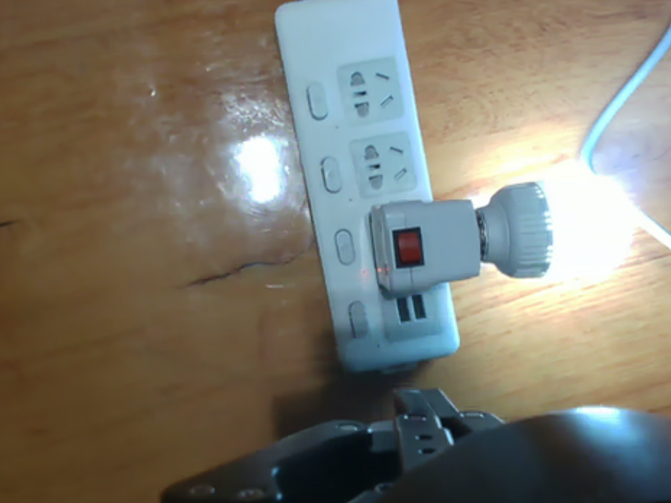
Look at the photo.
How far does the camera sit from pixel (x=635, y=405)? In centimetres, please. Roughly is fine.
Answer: 42 cm
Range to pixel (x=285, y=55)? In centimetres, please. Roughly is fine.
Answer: 37 cm
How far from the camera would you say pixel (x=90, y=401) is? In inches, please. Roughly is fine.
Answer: 16 in
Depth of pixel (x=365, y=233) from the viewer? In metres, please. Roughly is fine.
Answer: 0.37 m
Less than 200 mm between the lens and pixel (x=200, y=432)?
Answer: no
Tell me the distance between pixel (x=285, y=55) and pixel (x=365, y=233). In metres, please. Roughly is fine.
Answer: 0.11 m
